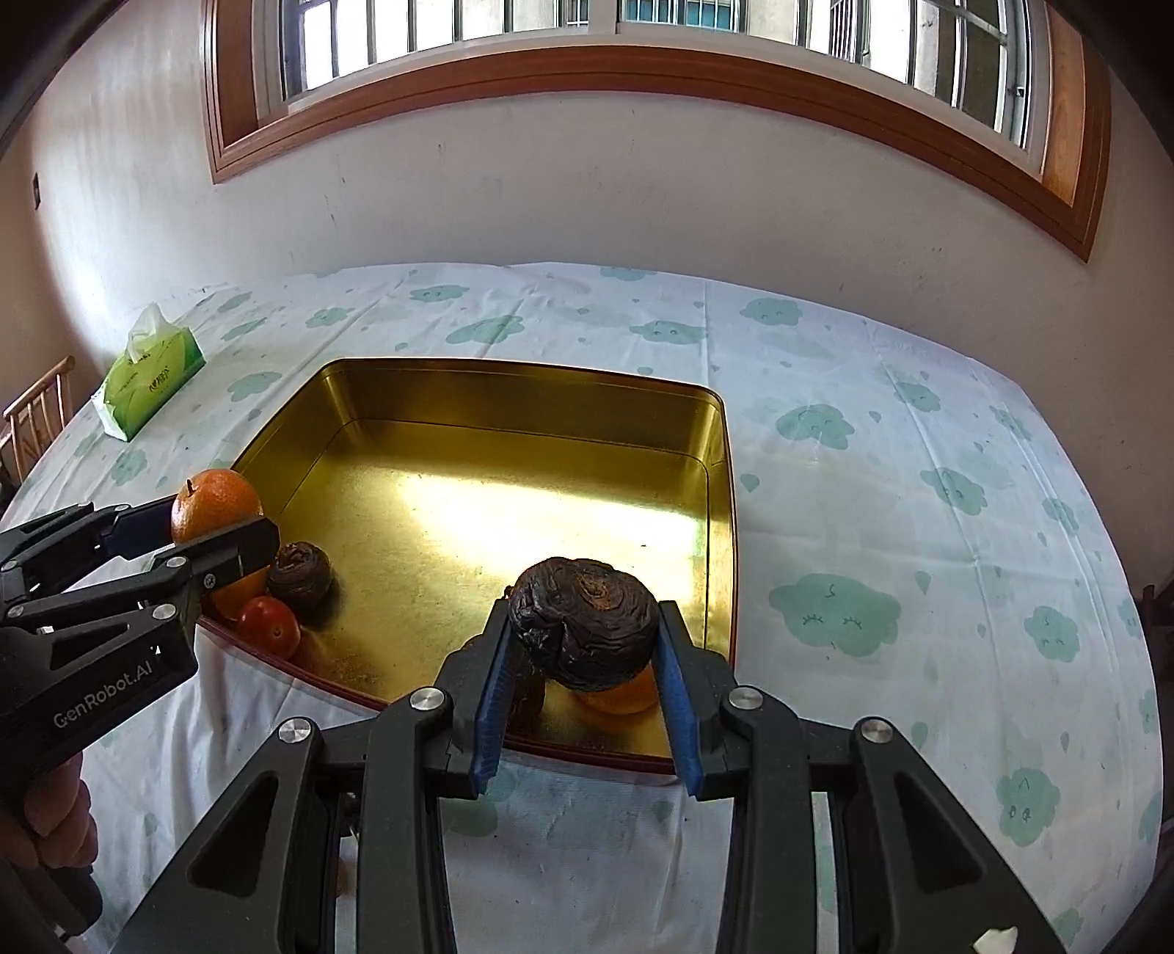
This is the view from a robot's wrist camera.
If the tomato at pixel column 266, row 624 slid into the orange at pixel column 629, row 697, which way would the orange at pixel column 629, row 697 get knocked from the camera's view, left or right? Right.
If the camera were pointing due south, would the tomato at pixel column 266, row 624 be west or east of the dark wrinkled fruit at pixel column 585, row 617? East.
